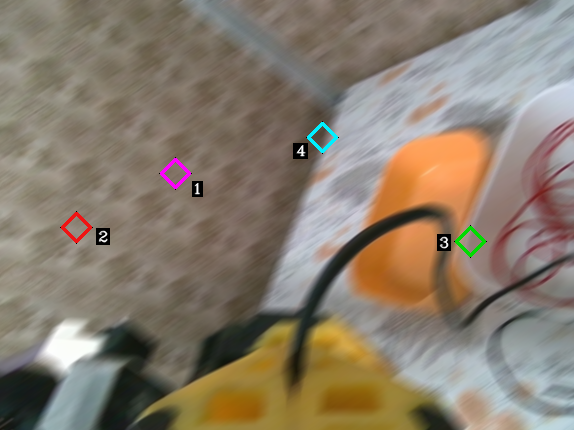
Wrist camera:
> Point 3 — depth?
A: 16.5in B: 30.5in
A
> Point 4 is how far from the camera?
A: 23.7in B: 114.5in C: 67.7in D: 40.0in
D
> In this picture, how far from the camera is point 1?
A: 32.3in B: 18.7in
A
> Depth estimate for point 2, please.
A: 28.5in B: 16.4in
A
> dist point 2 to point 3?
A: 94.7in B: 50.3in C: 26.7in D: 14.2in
C
